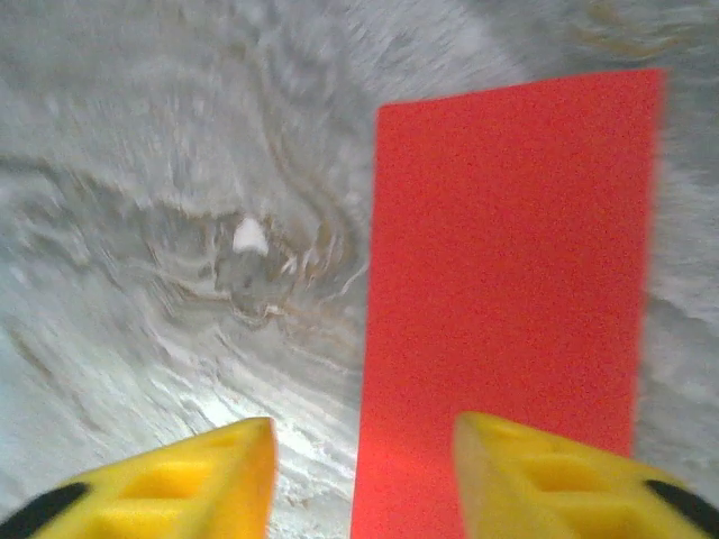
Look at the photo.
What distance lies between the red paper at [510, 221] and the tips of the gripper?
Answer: 10 cm.
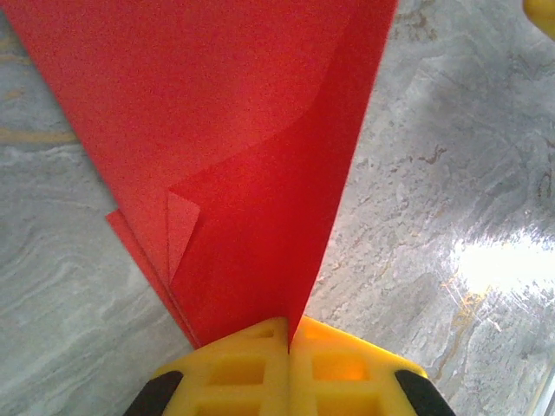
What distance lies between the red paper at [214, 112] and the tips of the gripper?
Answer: 6 cm.
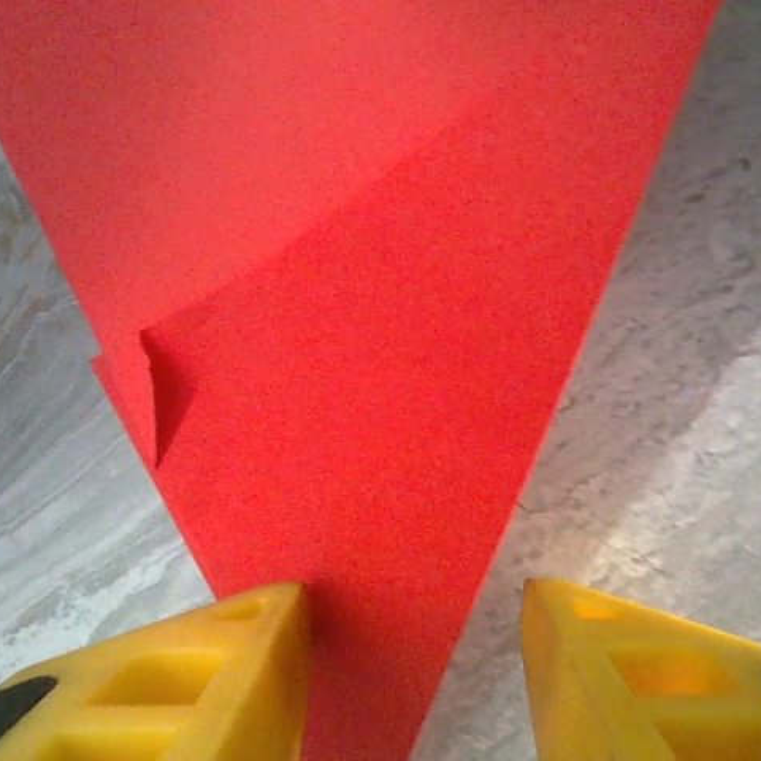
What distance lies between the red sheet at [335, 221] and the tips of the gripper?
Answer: 6 cm.
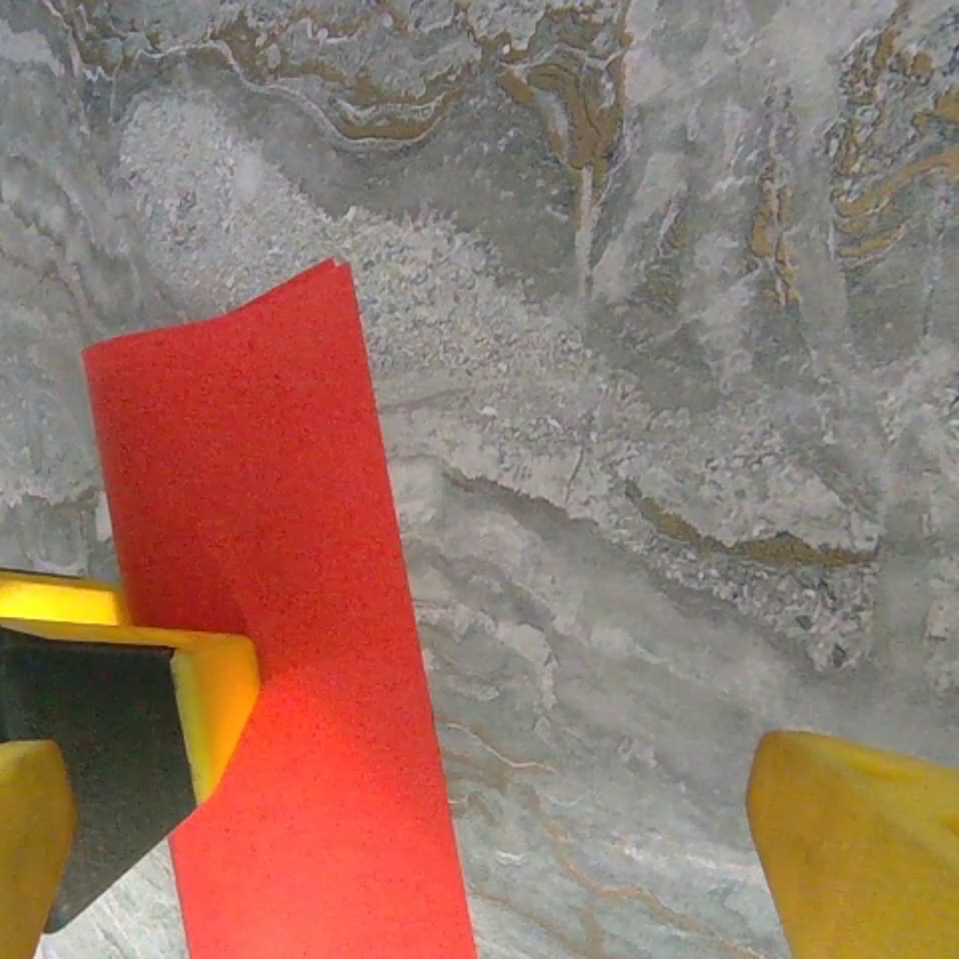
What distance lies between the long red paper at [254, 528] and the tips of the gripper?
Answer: 13 cm.
